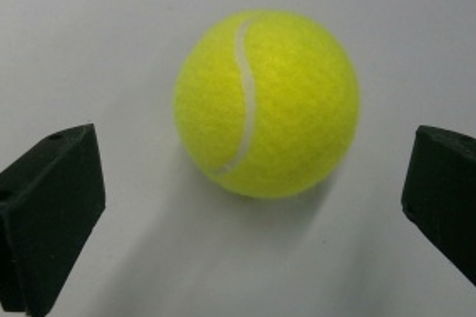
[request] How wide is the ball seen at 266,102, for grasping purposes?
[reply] 6.1 centimeters.
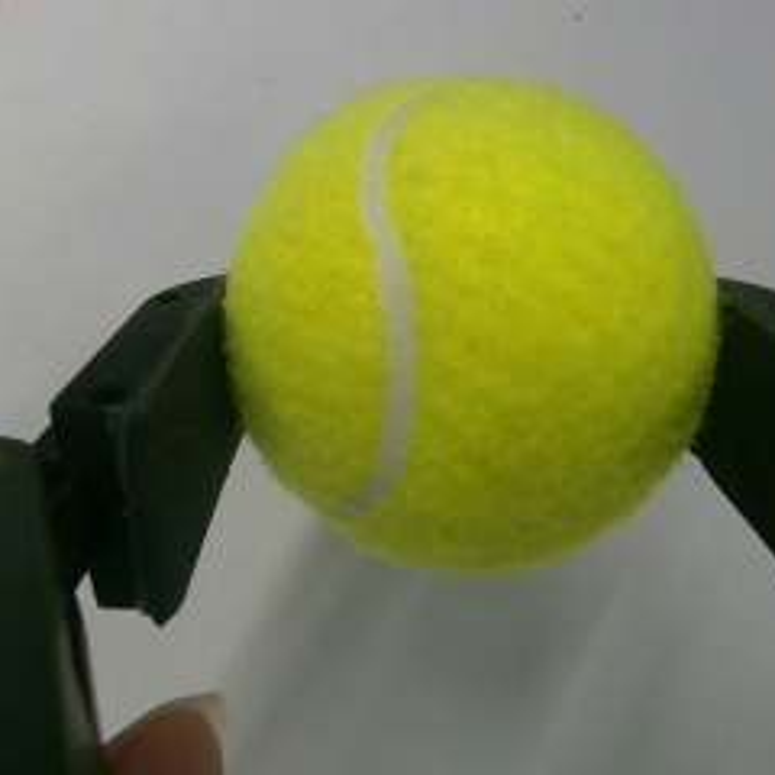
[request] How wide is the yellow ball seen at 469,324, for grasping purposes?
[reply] 6.7 centimeters.
